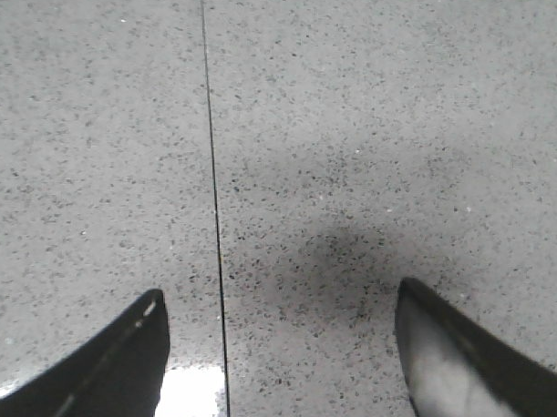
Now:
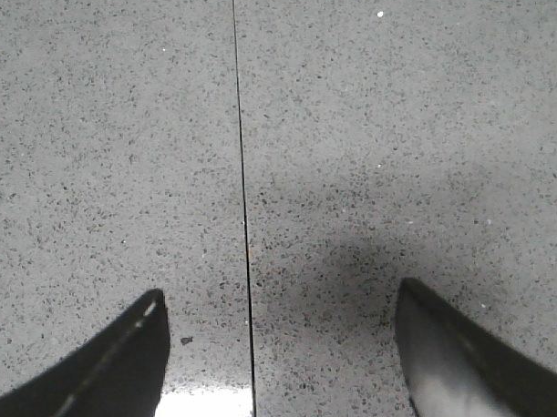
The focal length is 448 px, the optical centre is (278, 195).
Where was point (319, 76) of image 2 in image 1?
[294, 54]
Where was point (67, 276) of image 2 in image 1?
[20, 271]
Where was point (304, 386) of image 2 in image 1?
[280, 381]
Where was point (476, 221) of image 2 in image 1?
[455, 209]
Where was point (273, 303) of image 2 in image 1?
[247, 297]
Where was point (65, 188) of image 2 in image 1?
[15, 175]
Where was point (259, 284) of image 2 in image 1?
[232, 277]
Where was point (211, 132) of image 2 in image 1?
[178, 113]
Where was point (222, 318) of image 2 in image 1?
[193, 313]
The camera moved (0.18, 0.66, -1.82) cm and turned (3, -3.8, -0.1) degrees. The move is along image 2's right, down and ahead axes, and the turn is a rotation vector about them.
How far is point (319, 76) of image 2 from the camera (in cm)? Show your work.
Match in image 1: (294, 54)
Lens distortion: small
Without the rotation = (294, 54) rotated by (-3, 3.8, 0.1) degrees = (324, 79)
Shift in x = 324 − 319 = 5 px, too small to triangulate
Depth by eye ≈ 33.1 cm
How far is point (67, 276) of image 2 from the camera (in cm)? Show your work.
Match in image 1: (20, 271)
Lens distortion: small
Without the rotation = (20, 271) rotated by (-3, 3.8, 0.1) degrees = (56, 292)
Shift in y = 292 − 276 = 16 px
Pixels from centre = 292 − 195 = 97 px
Depth = (focal length × move down − pixels from centre × move ahead) / shift = (448 × 0.66 − 97 × (-1.82)) / 16 = (295.68 − (-176.54)) / 16 = 472.22 / 16 = 29.5 cm
